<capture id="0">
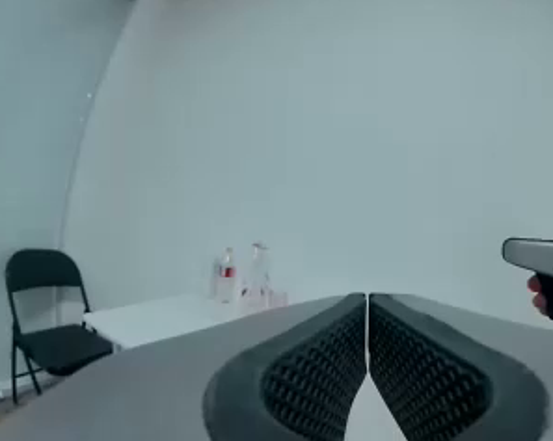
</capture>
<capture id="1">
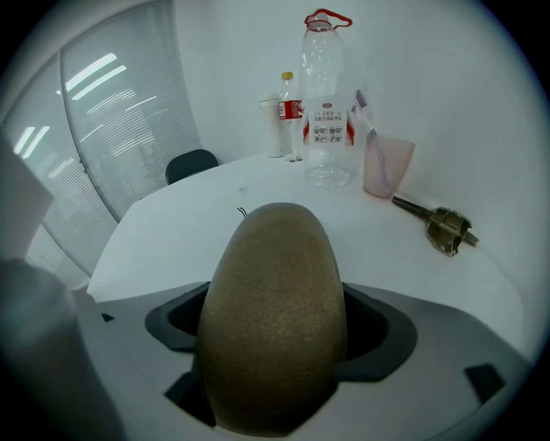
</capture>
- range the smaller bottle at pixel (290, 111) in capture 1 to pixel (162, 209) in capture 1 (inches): 16.0
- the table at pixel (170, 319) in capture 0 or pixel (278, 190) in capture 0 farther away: pixel (278, 190) in capture 0
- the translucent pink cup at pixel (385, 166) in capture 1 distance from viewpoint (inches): 6.8
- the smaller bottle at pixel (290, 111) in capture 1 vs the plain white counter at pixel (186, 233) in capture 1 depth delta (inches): 3.2
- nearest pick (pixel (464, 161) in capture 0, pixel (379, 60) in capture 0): pixel (464, 161) in capture 0
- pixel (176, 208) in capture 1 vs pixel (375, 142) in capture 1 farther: pixel (176, 208) in capture 1
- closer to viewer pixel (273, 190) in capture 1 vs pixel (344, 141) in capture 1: pixel (344, 141) in capture 1
